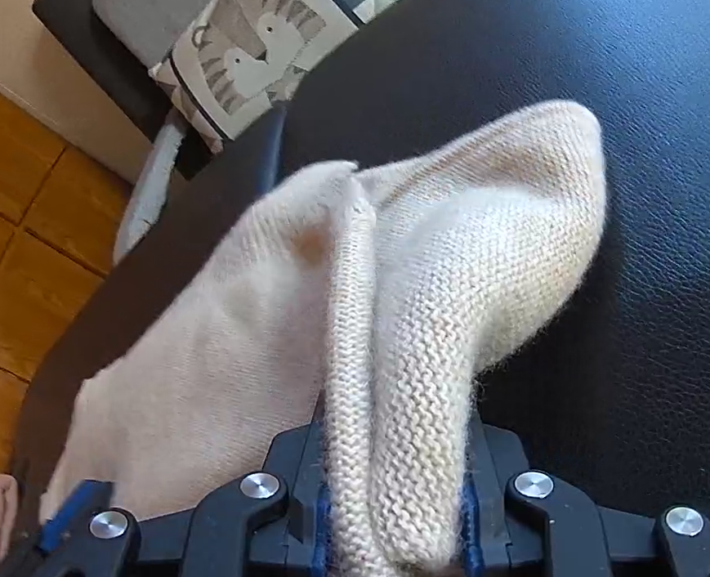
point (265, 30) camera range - 75 centimeters
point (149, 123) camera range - 108 centimeters
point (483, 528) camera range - 7 centimeters
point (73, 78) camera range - 119 centimeters
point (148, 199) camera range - 81 centimeters
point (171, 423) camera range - 21 centimeters
